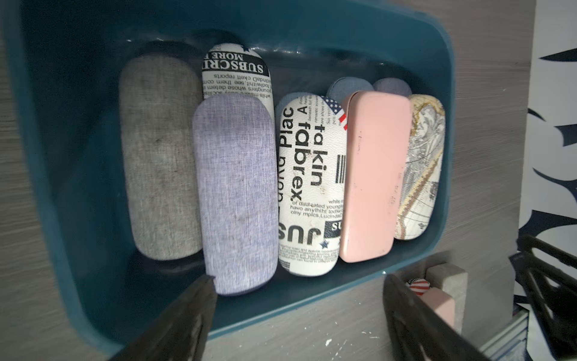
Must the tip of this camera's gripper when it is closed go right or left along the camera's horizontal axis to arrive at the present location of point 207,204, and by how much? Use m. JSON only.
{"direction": "left", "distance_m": 0.061}

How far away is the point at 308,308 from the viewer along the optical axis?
27.1 cm

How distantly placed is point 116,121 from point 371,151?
0.218 meters

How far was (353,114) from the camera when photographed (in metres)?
0.180

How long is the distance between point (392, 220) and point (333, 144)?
110mm

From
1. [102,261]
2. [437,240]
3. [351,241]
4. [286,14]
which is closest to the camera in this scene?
[102,261]

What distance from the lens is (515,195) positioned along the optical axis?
44.6 cm

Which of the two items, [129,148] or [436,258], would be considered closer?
[129,148]

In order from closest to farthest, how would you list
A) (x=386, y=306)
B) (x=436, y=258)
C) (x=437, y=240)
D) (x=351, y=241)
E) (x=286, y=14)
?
(x=386, y=306)
(x=286, y=14)
(x=351, y=241)
(x=437, y=240)
(x=436, y=258)

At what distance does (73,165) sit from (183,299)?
117 millimetres

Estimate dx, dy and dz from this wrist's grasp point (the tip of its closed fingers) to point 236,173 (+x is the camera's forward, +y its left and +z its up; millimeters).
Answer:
(49, 41, 51)

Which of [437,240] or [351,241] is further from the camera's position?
[437,240]

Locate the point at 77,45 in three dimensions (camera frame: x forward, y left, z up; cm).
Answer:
(13.4, 14.4, 8.0)

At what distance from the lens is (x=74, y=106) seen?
0.129m

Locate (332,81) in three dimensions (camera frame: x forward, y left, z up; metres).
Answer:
(0.240, -0.046, 0.103)

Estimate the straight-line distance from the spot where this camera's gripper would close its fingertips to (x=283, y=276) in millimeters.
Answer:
113

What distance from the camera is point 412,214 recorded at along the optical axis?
22.8cm

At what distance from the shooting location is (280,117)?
0.174 m

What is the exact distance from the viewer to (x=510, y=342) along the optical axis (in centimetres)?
50.5

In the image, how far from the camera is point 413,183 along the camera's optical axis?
8.61 inches

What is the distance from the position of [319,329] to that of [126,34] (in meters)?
0.372

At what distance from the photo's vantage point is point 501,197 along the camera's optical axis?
1.392ft

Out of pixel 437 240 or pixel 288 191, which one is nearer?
pixel 288 191

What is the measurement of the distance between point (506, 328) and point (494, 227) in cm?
27.5

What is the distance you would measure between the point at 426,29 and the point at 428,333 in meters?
0.254

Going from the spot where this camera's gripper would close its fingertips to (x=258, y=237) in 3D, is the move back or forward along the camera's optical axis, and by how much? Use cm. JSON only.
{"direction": "forward", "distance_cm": 7.0}

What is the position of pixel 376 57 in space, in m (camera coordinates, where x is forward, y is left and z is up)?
(0.248, -0.101, 0.134)
